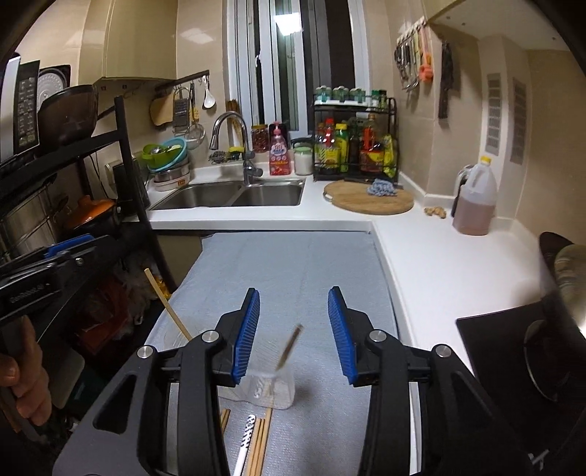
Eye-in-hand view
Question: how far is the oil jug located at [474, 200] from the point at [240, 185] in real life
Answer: ~1021 millimetres

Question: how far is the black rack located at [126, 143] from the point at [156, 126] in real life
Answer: ~707 millimetres

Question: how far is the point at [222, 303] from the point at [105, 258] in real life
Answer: ~480 millimetres

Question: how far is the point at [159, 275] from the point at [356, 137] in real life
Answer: ~1096 millimetres

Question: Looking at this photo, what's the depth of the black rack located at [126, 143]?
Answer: ~560 millimetres

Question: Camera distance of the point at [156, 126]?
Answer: ~1087 millimetres

